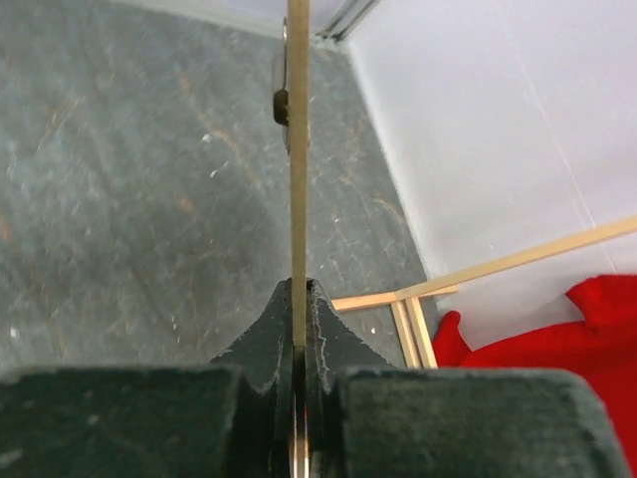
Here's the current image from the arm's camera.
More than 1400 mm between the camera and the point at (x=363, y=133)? no
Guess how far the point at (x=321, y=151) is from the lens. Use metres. The point at (x=321, y=151) sits about 0.632 m away.
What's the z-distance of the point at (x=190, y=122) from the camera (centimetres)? Depth: 50.9 cm.
